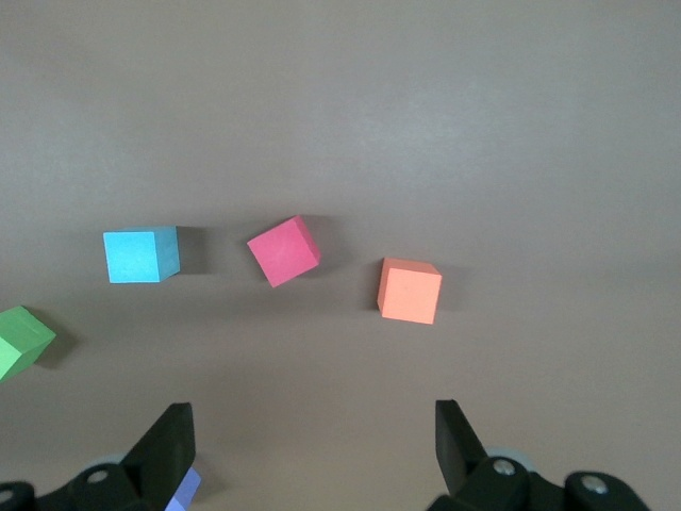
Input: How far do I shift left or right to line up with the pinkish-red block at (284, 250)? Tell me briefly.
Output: Roughly 5.1 centimetres left.
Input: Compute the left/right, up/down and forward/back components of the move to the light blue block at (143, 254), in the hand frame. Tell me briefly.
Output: That's 21.0 centimetres left, 2.8 centimetres up and 30.2 centimetres forward.
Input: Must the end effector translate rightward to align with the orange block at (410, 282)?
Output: yes
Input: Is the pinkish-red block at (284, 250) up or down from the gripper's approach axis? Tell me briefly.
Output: It's up in the gripper's frame.
